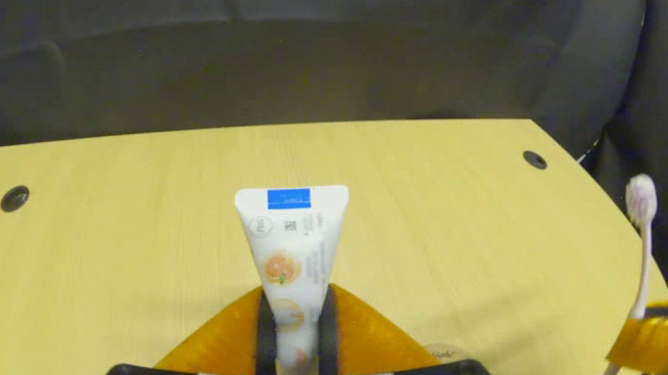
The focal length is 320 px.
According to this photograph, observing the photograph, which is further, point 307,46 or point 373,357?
point 307,46

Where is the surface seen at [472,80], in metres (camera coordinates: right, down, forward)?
(0.285, -0.230, 0.544)

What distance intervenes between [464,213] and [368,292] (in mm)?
187

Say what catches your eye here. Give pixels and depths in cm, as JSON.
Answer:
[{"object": "white toothpaste tube", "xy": [293, 243], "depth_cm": 11.4}]

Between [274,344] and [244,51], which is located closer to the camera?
[274,344]

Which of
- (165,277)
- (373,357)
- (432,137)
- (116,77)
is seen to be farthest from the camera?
(432,137)

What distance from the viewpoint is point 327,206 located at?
110mm

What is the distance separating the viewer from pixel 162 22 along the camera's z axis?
32.7 centimetres

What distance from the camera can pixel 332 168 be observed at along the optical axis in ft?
1.400

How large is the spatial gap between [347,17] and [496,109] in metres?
0.419

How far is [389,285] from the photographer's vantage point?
299mm

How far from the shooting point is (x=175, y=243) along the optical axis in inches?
11.56

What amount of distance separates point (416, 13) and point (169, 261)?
52.5cm

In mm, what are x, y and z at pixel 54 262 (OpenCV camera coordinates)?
(-299, 108, 228)

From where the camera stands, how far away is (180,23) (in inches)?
13.35

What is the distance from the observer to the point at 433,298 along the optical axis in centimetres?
29.2

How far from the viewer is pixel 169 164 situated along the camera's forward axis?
0.385 meters

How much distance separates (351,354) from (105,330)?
0.820 feet
